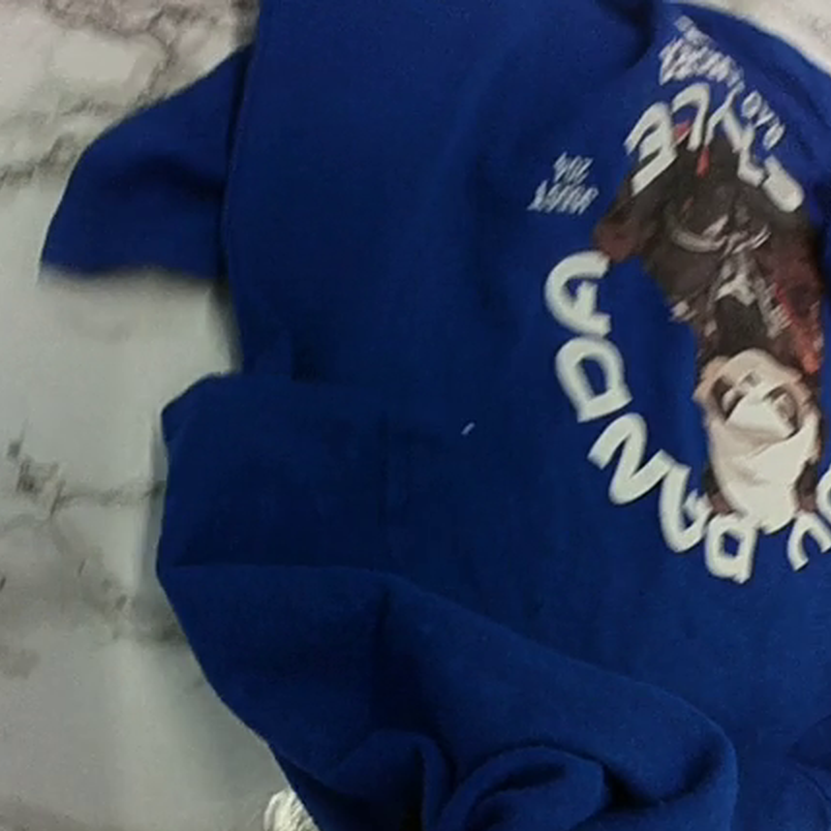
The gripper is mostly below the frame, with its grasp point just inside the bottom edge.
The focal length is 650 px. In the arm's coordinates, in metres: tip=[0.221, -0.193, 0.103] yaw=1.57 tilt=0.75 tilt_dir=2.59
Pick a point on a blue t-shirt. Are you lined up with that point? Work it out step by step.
Blue t-shirt: at (568, 541)
Where the gripper would land if it went straight down: (327, 725)
Error right in the picture ~ 0.075 m
Error up in the picture ~ 0.053 m
Picture right, in the arm's axes = (cos(yaw), sin(yaw)) = (cos(1.57), sin(1.57)) = (0.001, 1.000)
Picture up, in the arm's axes = (-sin(yaw), cos(yaw)) = (-1.000, 0.001)
Move = error right * picture right + error up * picture up = 0.075 * (0.001, 1.000) + 0.053 * (-1.000, 0.001) = (-0.053, 0.075) m
Goal = tip + move = (0.221, -0.193) + (-0.053, 0.075) = (0.168, -0.118) m
Length of the move = sqrt((-0.053)**2 + 0.075**2) = 0.092 m
Lined up (within 0.02 m)? 0.092 >= 0.02, so no
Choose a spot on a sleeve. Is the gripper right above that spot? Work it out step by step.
Sleeve: at (142, 202)
Where the gripper would land if it went straight down: (327, 725)
Error right in the picture ~ -0.063 m
Error up in the picture ~ 0.149 m
Picture right, in the arm's axes = (cos(yaw), sin(yaw)) = (cos(1.57), sin(1.57)) = (0.001, 1.000)
Picture up, in the arm's axes = (-sin(yaw), cos(yaw)) = (-1.000, 0.001)
Move = error right * picture right + error up * picture up = -0.063 * (0.001, 1.000) + 0.149 * (-1.000, 0.001) = (-0.149, -0.063) m
Goal = tip + move = (0.221, -0.193) + (-0.149, -0.063) = (0.072, -0.256) m
Length of the move = sqrt((-0.149)**2 + (-0.063)**2) = 0.162 m
Lined up (within 0.02 m)? 0.162 >= 0.02, so no
